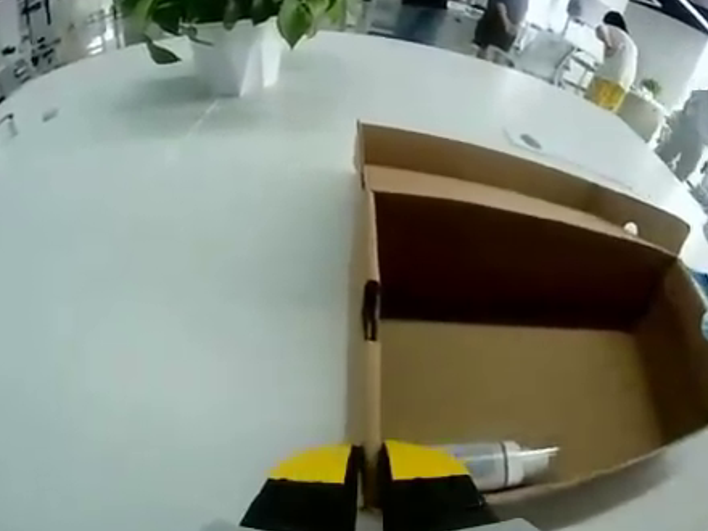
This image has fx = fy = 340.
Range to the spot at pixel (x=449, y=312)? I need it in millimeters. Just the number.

240

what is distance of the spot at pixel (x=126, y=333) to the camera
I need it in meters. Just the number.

0.201

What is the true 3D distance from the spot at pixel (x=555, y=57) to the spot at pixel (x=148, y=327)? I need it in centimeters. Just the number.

294.2

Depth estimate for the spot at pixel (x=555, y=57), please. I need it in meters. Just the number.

1.926

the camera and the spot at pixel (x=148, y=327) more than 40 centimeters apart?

no

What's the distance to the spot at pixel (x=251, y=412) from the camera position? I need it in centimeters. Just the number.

18.3

